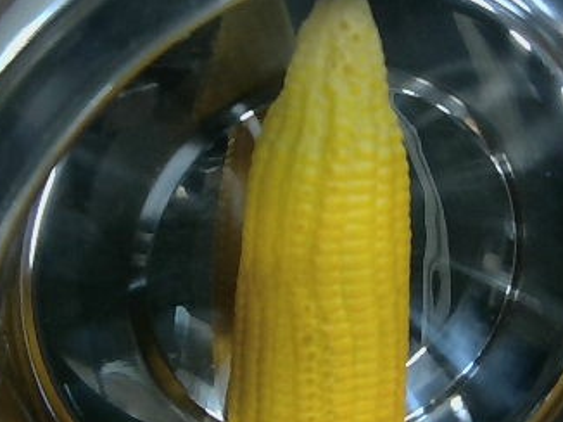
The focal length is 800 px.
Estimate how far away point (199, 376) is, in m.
0.267
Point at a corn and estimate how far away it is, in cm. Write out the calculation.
Location: (316, 398)
Edges: (237, 294), (407, 303)
Apparent size = sqrt((407 - 237)^2 + (303 - 294)^2) = 170 px
True size ≈ 4.8 cm
Distance = focal length * true size / apparent size = 800 * 4.8 / 170 = 22.6 cm
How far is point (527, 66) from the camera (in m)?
0.238
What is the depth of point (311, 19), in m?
0.207
